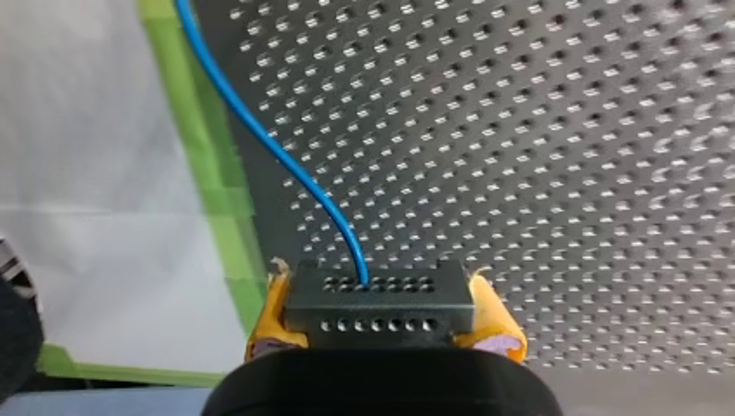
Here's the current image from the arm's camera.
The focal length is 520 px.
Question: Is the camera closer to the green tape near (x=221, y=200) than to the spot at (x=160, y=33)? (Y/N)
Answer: N

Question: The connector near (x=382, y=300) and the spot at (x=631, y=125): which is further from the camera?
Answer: spot at (x=631, y=125)

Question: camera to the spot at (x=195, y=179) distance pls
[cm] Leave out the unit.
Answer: 41.0

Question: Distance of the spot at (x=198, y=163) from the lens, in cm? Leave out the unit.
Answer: 40.0

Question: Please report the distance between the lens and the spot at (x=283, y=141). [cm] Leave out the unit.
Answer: 37.3

